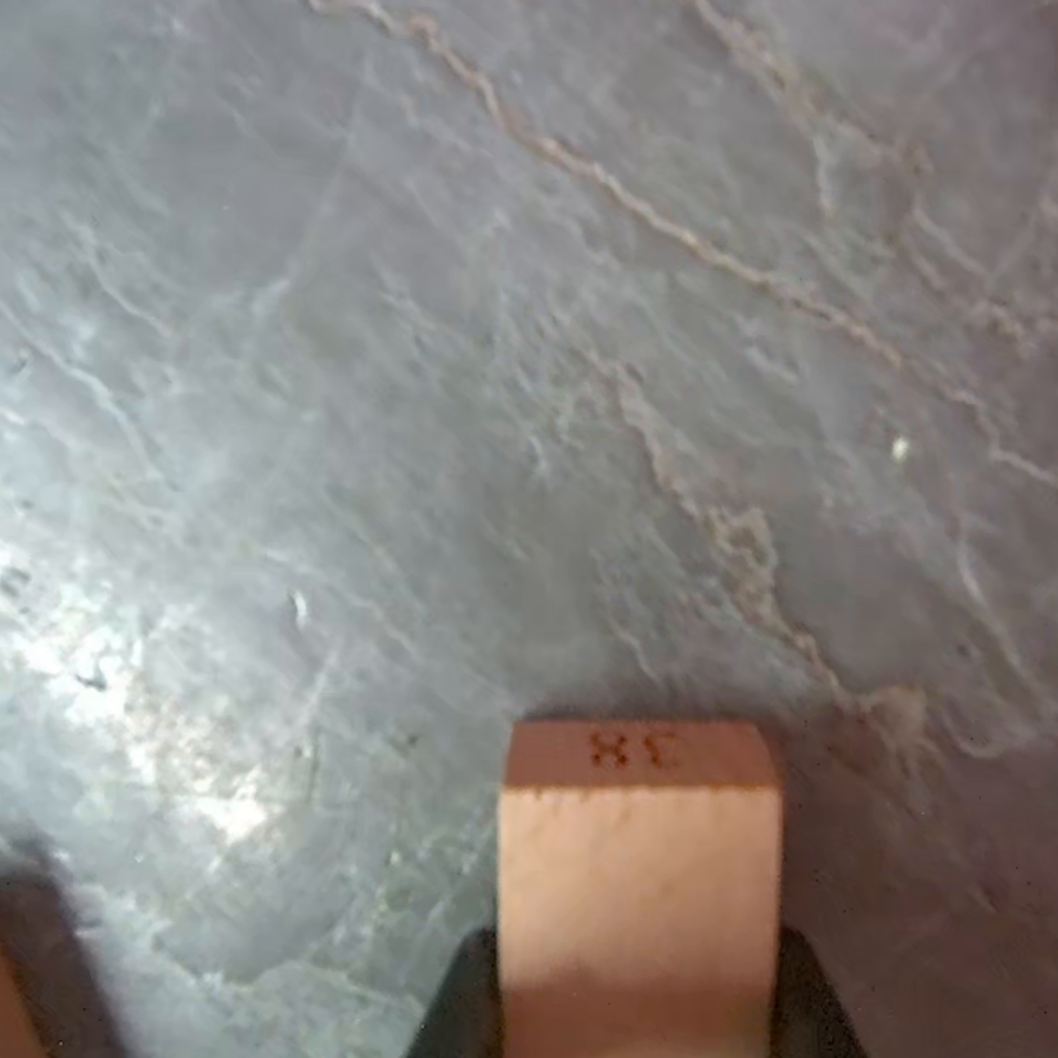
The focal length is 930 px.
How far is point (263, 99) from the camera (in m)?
0.08
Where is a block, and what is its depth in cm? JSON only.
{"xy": [637, 866], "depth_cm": 7.8}
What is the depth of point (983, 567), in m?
0.09
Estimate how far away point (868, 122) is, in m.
0.09
